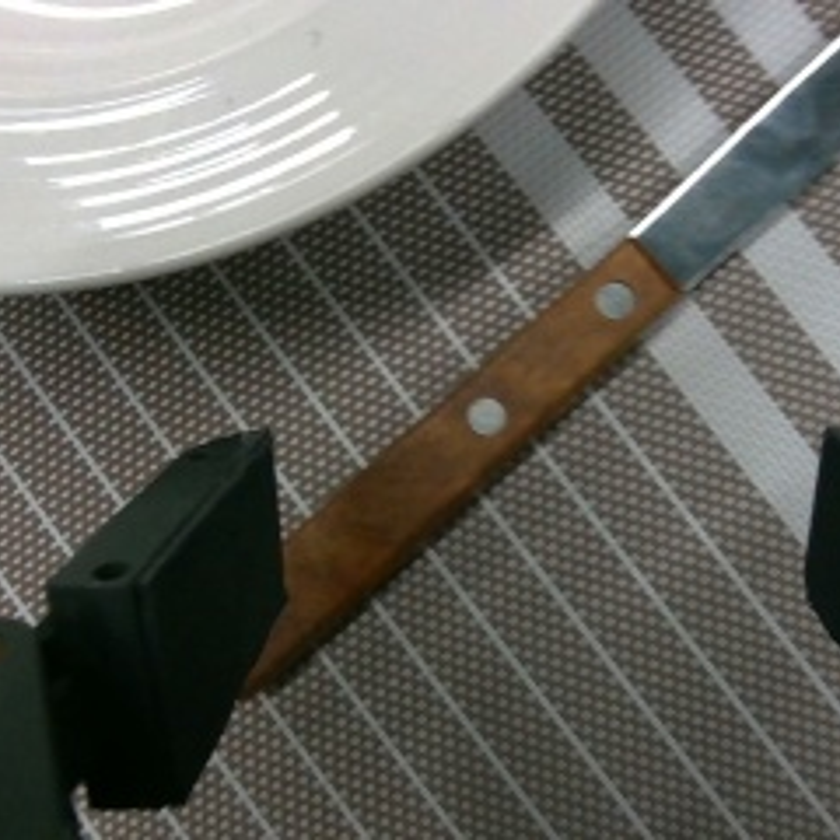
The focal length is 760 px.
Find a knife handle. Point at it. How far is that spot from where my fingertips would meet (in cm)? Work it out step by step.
Where the fingertips would meet: at (551, 470), depth ≈ 11.4 cm
Knife handle: at (397, 502), depth ≈ 12.4 cm
Ahead = object depth − fingertip depth = 12.4 − 11.4 = 1.0 cm
Right of the fingertips ≈ -2.4 cm
Down from the fingertips ≈ 0.6 cm
Straight-line distance = √(ahead² + right² + down²) = √(1.0² + (-2.4)² + 0.6²) = 2.7 cm
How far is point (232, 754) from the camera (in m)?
0.132
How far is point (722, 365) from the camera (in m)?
0.130
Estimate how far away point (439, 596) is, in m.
0.131
